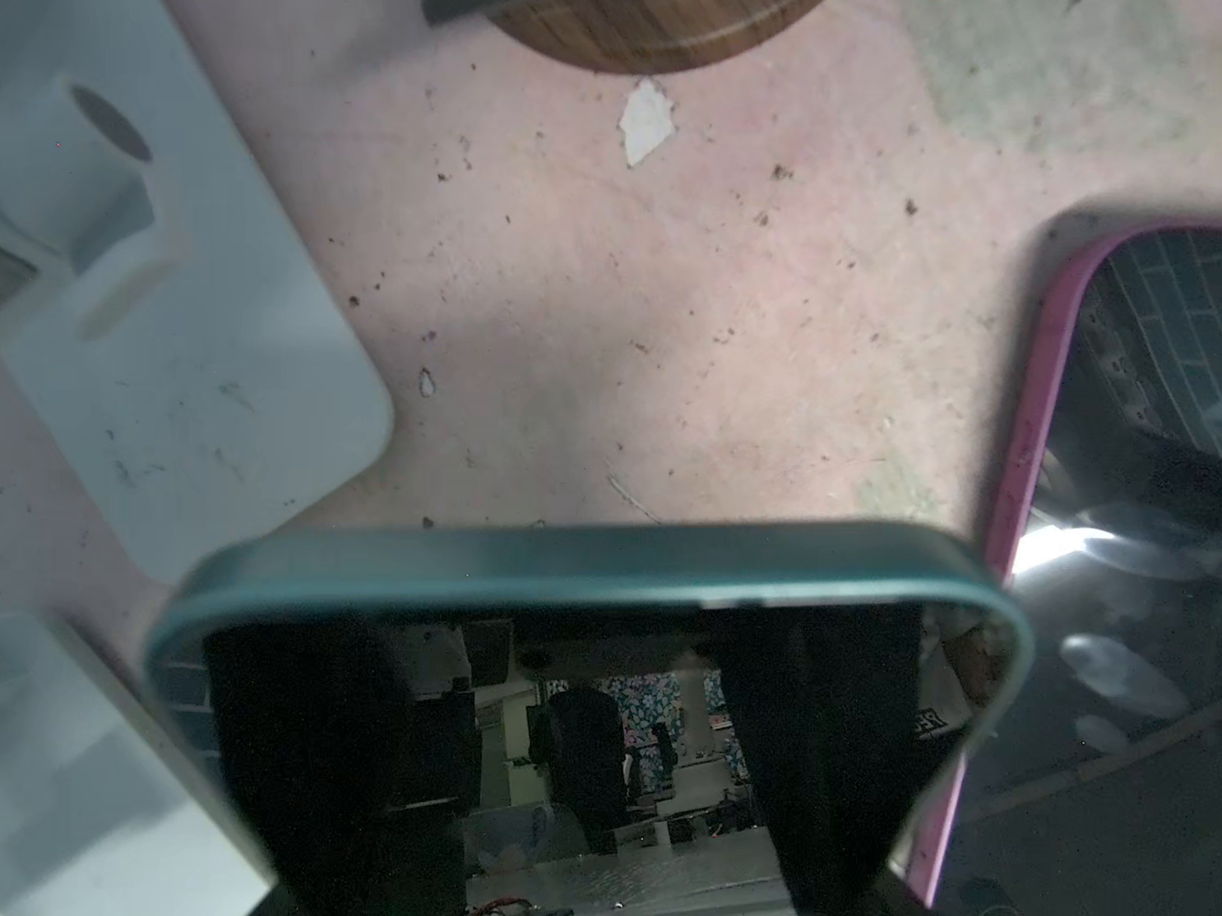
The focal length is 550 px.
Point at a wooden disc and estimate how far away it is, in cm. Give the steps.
Location: (650, 21)
Opposite edges: (492, 21), (793, 21)
Size in the image = 793 - 492 = 301 px
True size ≈ 4.9 cm
Distance = focal length * true size / size in the image = 550 * 4.9 / 301 = 9.0 cm
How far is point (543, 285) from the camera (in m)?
0.102
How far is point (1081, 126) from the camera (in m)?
0.089
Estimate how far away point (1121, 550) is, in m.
0.093
